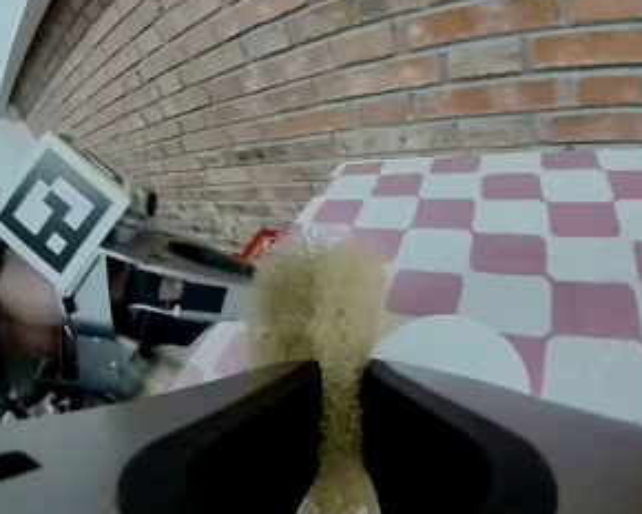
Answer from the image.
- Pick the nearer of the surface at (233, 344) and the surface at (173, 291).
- the surface at (173, 291)
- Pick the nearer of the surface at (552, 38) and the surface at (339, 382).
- the surface at (339, 382)
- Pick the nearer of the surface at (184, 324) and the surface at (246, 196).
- the surface at (184, 324)
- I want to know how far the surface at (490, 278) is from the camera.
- approx. 343 mm
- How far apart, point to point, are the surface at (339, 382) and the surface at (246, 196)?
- approx. 890 mm
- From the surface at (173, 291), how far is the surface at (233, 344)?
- approx. 241 mm
